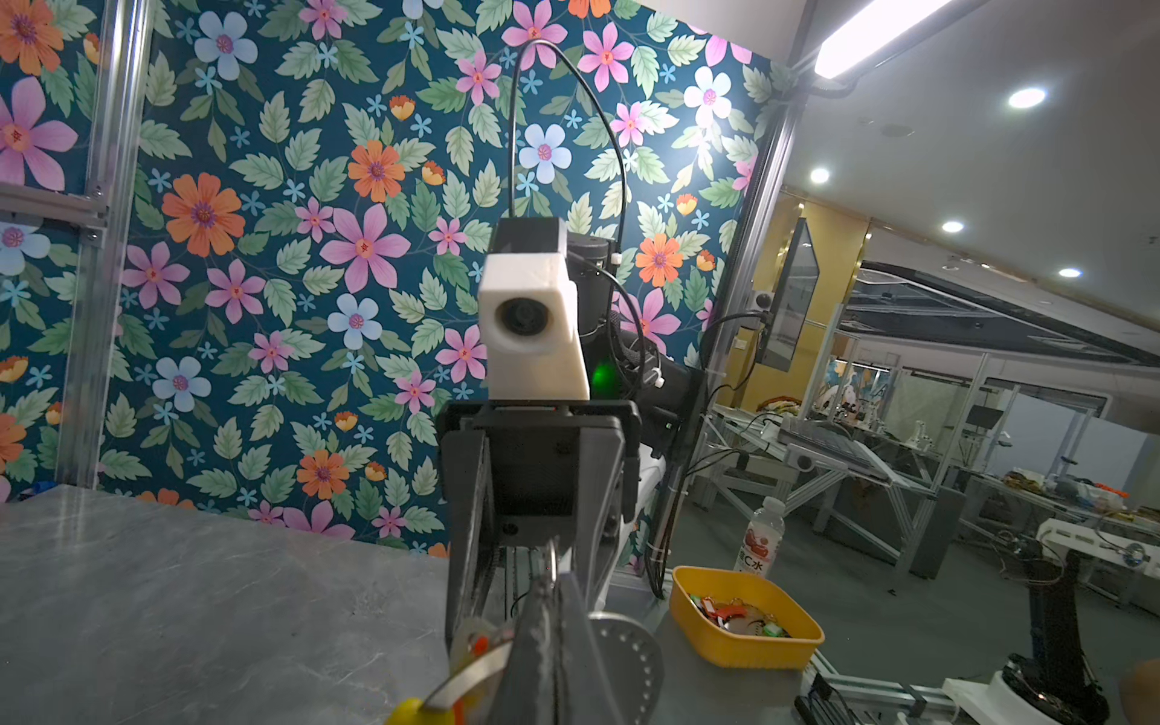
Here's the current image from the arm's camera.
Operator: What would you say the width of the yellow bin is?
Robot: About 25.6 centimeters, judging by the image.
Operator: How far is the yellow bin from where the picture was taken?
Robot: I'd estimate 62.7 centimeters.
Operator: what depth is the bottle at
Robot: That's 85.4 centimeters.
